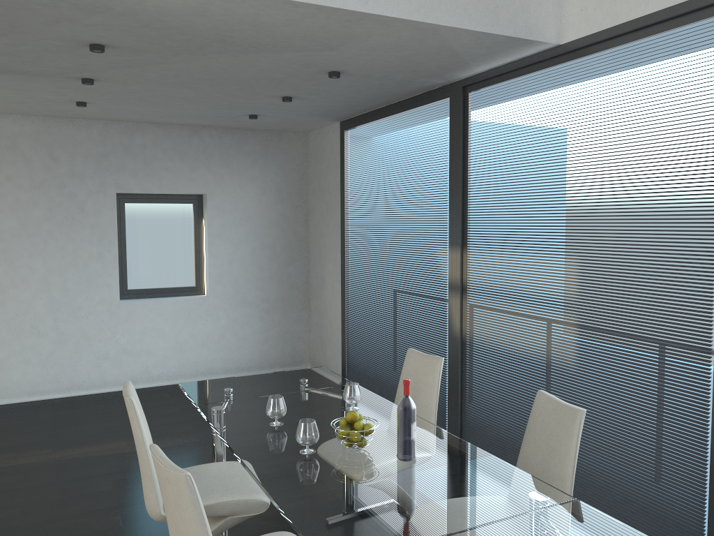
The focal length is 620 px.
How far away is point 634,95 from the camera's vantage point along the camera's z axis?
3144 mm

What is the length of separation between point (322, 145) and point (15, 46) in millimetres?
3482

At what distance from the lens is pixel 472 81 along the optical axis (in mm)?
4278

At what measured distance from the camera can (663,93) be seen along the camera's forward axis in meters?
2.99

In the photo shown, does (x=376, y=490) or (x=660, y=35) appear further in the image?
(x=660, y=35)

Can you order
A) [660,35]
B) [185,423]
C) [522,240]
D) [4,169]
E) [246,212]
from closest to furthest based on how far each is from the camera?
[660,35], [522,240], [185,423], [4,169], [246,212]

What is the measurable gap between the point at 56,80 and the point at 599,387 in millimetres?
4096

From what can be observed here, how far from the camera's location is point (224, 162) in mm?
6627

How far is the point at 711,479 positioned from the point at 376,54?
2854mm

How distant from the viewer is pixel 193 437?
4.90 metres

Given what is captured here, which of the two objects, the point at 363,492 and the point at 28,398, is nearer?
the point at 363,492

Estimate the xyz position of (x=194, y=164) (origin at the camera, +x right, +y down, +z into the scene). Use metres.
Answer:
(-1.71, -1.09, 6.48)

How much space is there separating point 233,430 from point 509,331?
198cm

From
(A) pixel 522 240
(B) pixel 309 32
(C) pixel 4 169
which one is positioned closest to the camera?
(B) pixel 309 32

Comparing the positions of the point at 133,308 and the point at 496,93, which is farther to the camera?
the point at 133,308

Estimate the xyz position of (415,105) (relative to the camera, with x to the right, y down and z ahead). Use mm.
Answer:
(466, -1303, 4947)

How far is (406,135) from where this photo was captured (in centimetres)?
511

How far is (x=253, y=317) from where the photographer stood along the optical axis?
6878mm

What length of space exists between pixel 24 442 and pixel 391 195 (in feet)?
11.6

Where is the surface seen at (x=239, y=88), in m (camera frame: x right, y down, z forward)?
(-0.88, -1.35, 4.65)

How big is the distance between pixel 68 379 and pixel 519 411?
4.42 m

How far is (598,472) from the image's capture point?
340 cm

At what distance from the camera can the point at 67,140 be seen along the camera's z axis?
5.94m
